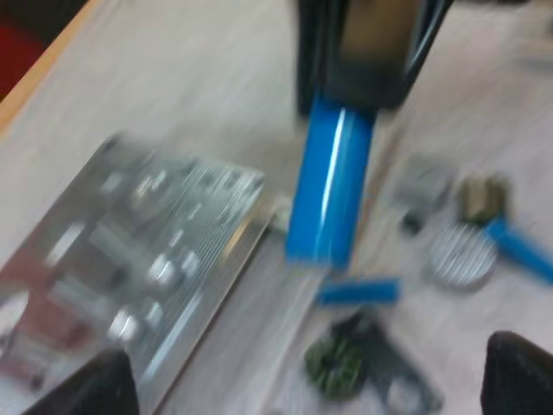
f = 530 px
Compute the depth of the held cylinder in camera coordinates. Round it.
5 inches.
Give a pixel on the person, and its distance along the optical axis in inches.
I can't tell, because I don't see any person.
